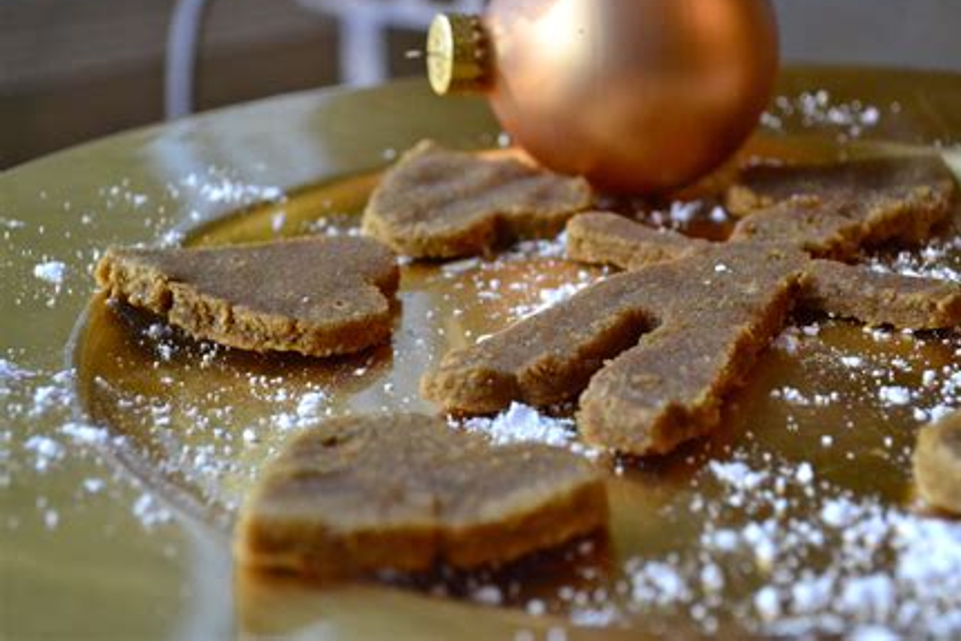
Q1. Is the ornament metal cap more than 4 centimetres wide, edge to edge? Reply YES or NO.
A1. NO.

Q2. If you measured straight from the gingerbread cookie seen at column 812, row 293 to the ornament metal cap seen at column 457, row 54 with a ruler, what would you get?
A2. Approximately 9.8 centimetres.

